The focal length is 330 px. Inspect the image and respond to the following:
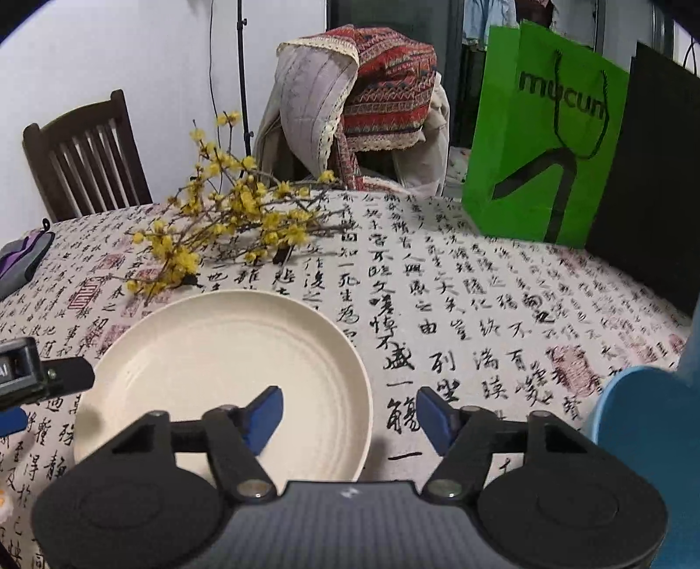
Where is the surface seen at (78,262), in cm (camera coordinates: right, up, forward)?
(-38.2, 7.5, 33.1)

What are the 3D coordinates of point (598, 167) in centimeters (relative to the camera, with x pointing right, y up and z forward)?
(31.4, 18.8, 29.1)

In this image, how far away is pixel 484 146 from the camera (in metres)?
0.344

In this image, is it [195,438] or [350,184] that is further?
[350,184]

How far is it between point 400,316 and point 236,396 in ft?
0.477

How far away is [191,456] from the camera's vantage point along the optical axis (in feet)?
0.537

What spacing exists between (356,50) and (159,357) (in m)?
0.803

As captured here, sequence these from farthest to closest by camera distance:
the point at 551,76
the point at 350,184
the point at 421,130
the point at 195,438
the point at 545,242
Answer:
the point at 421,130
the point at 350,184
the point at 545,242
the point at 551,76
the point at 195,438

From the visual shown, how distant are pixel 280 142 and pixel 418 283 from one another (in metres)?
0.831

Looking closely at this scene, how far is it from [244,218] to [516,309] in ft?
0.914

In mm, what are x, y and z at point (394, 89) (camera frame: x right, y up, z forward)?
(114, 599, 703)

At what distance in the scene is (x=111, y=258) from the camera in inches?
13.26

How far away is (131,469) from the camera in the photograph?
52 millimetres

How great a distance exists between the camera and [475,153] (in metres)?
0.375

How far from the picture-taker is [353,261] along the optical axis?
1.074 ft

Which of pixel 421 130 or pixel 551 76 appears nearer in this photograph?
pixel 551 76

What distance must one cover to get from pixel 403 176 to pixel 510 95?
75.0 cm

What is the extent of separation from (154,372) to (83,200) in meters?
0.779

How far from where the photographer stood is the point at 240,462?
0.210 feet

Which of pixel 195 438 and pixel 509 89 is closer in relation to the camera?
pixel 195 438

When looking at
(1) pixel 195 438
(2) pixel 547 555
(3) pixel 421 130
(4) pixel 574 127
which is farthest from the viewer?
(3) pixel 421 130

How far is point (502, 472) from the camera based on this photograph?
171 millimetres

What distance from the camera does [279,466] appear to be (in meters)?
0.176
